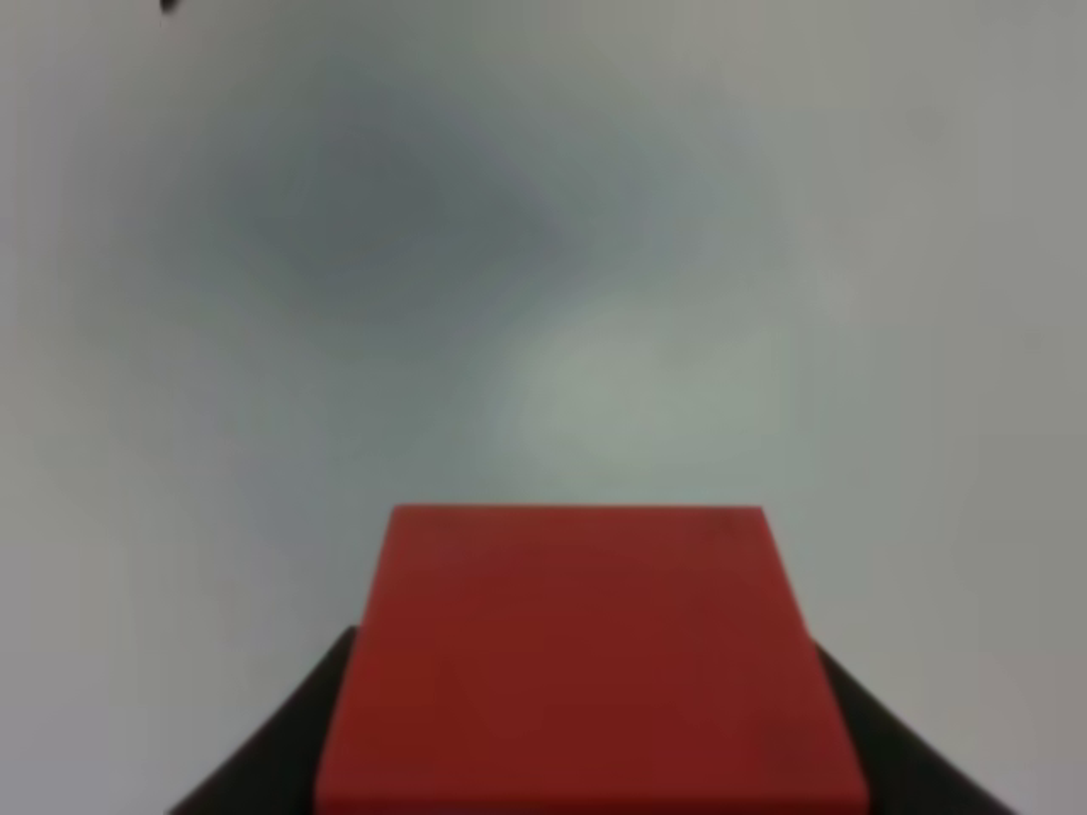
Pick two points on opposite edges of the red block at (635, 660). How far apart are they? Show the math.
Actual size: about 4.7 cm
Endpoints: (352, 660), (816, 660)
Size in the image = 816 - 352 = 464 px
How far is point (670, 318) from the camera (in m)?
0.264
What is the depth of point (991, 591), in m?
0.291
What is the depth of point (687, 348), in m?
0.266
